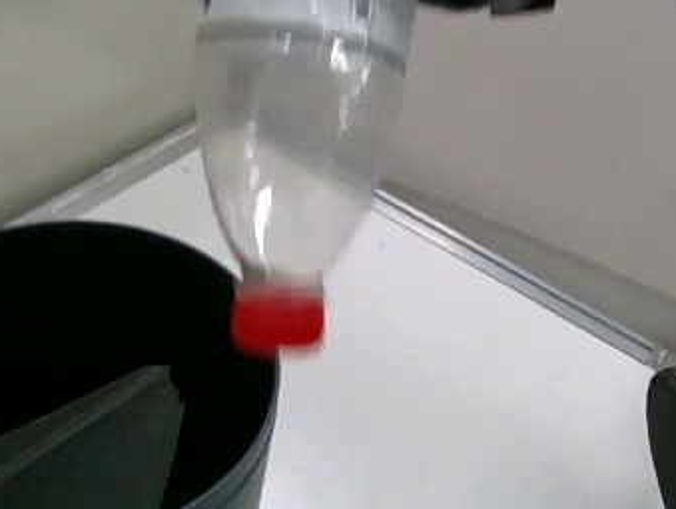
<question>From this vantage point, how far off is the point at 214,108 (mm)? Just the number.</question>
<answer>258</answer>
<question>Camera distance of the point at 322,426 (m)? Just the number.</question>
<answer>0.736</answer>
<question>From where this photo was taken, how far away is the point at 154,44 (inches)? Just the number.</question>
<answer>37.3</answer>
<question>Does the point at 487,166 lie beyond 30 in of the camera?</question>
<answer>yes</answer>
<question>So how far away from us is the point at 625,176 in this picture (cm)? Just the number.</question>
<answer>87.4</answer>
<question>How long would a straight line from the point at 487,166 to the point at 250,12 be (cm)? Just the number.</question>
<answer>75.6</answer>
